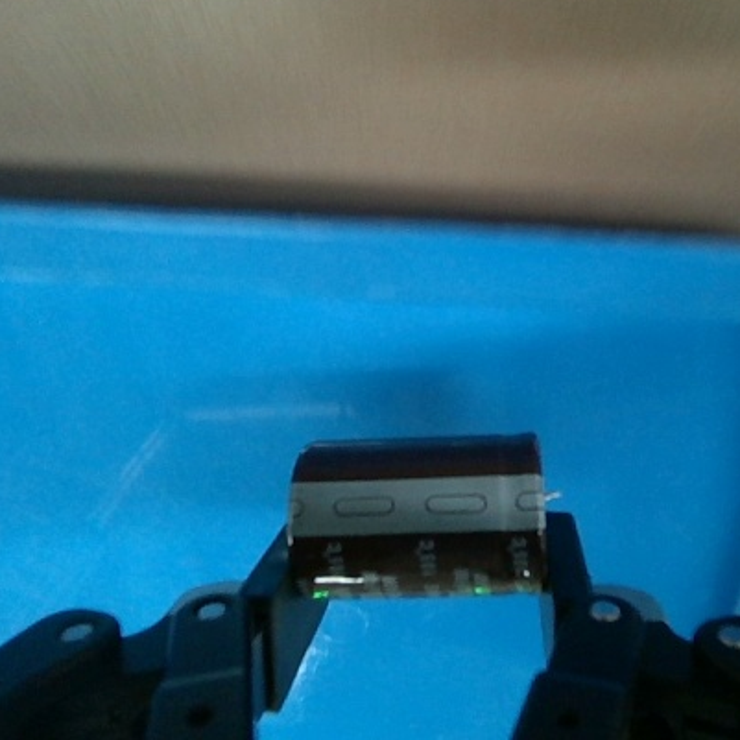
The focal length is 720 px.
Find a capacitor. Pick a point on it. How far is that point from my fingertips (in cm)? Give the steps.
Where the fingertips would meet: pixel (429, 575), depth ≈ 16.4 cm
Capacitor: pixel (392, 517), depth ≈ 13.1 cm
Forward = object depth - fingertip depth = 13.1 - 16.4 = -3.3 cm
Right of the fingertips ≈ -0.5 cm
Down from the fingertips ≈ -2.3 cm
Straight-line distance = sqrt(forward^2 + right^2 + down^2) = sqrt((-3.3)^2 + (-0.5)^2 + (-2.3)^2) = 4.1 cm
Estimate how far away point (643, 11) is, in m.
0.136
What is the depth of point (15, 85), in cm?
14.4
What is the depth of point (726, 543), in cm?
19.1
